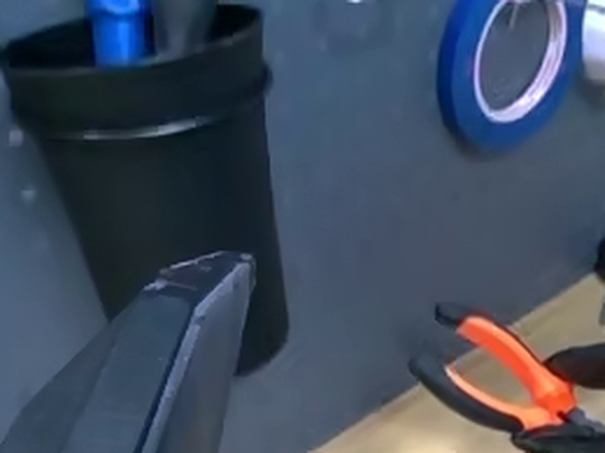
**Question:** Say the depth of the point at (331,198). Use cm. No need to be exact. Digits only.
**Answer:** 48

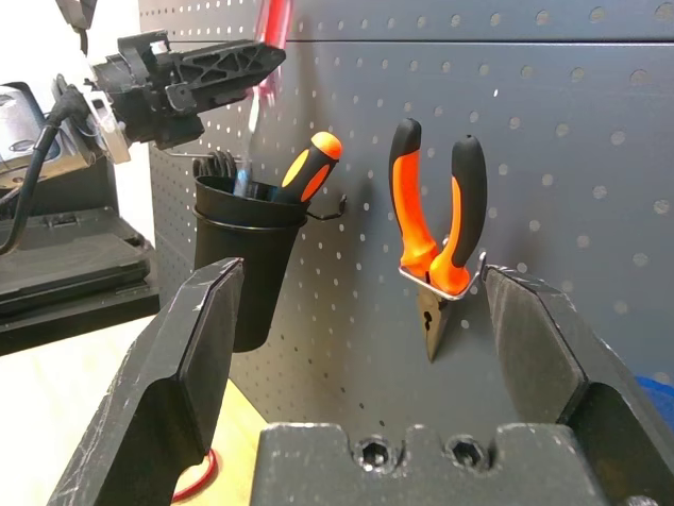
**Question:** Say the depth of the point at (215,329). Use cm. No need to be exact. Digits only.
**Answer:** 10

